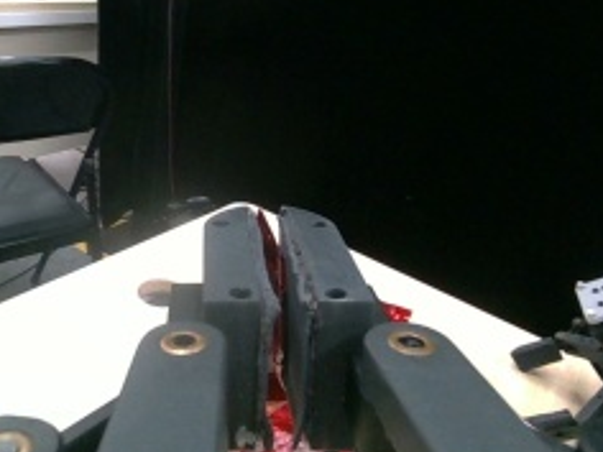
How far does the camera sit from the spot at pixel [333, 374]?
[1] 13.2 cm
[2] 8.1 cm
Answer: 2
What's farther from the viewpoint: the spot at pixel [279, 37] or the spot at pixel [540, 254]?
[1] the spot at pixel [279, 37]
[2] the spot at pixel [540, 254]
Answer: 1
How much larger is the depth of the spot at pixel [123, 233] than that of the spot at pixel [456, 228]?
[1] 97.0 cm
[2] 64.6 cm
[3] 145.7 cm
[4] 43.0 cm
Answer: 4
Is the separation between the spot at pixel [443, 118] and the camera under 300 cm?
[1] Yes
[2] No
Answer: 1
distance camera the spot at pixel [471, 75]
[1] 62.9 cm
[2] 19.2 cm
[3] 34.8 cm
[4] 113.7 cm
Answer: 4
